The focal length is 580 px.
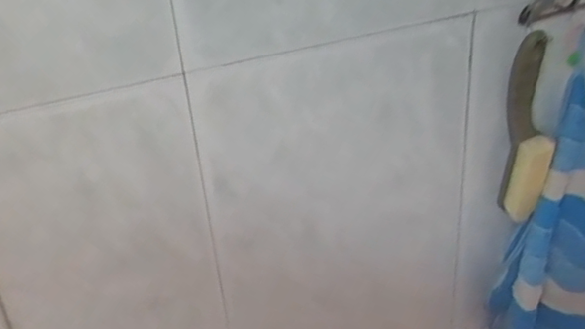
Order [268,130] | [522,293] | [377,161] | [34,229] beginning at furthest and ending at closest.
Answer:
[522,293]
[377,161]
[268,130]
[34,229]

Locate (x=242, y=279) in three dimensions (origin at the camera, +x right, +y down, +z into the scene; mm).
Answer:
(-54, 122, 616)

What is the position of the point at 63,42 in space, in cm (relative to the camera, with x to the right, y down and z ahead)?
(-17.6, -9.4, 44.3)

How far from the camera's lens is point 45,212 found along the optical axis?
0.493m

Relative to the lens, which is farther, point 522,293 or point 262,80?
point 522,293

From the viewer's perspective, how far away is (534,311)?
71.0 cm

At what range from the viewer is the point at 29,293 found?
517 millimetres

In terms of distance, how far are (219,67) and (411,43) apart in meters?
0.200

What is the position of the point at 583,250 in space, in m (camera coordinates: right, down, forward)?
(0.347, 0.102, 0.705)

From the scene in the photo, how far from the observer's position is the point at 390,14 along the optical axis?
68.1 cm

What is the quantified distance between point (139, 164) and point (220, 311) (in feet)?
0.655

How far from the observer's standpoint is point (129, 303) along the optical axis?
1.857 feet

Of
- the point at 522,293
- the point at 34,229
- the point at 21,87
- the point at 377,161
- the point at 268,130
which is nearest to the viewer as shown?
the point at 21,87

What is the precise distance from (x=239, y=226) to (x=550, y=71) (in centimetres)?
38.4

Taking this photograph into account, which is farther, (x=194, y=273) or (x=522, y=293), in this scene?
(x=522, y=293)

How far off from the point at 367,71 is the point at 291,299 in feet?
0.892

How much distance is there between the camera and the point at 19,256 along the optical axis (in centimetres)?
49.9

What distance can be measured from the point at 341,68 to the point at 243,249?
20.7 centimetres

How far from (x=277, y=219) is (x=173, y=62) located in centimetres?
19.7

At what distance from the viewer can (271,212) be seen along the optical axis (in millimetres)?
590

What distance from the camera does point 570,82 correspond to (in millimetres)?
668

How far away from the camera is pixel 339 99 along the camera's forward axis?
1.851 feet
